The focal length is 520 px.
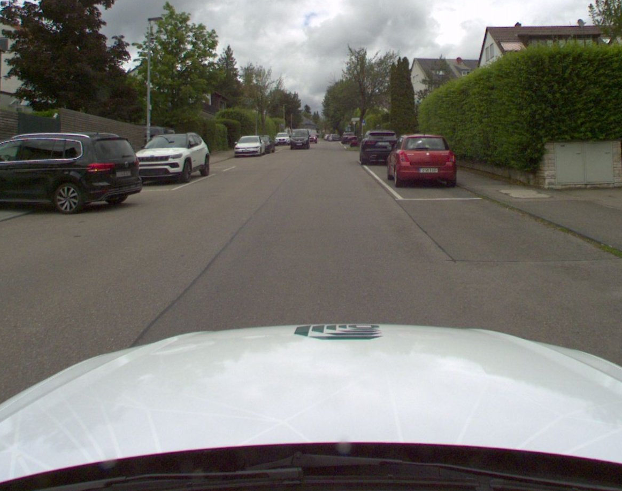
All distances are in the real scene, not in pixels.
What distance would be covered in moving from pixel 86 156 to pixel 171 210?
78.7 inches

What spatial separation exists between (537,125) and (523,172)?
178cm

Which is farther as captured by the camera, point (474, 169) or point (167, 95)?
point (167, 95)

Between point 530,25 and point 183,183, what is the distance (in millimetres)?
45187

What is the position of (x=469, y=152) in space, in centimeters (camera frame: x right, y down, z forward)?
(568, -324, 1808)

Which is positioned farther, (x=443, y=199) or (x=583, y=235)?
(x=443, y=199)

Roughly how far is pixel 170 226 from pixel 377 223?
137 inches

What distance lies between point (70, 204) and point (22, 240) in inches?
93.9

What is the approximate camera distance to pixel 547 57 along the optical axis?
1244 centimetres

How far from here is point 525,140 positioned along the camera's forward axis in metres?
13.0

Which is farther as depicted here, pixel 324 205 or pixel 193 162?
pixel 193 162

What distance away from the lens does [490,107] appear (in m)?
15.0

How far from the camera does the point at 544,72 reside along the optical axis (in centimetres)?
1256

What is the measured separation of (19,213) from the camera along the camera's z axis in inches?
443

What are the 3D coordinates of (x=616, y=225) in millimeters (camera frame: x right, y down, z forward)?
(4780, -316, 8073)

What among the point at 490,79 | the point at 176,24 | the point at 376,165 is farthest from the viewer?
the point at 176,24

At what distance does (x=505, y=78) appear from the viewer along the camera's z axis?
44.3 ft

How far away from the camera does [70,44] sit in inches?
1153

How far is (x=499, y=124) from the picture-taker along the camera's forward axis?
1429cm

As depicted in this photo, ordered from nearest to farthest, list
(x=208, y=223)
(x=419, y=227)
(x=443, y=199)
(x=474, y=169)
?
(x=419, y=227), (x=208, y=223), (x=443, y=199), (x=474, y=169)

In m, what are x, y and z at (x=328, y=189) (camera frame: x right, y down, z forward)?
(0.46, -1.49, 13.80)

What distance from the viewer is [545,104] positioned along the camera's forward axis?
12.7m

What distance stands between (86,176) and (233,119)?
39073 millimetres
